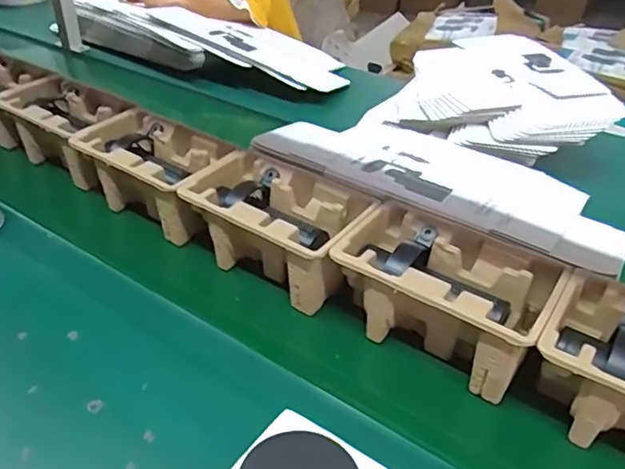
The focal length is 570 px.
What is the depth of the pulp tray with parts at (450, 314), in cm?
64.9
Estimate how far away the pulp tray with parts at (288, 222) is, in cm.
75.3
